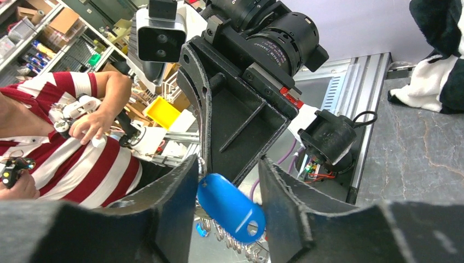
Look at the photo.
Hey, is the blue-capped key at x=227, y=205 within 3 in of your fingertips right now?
Yes

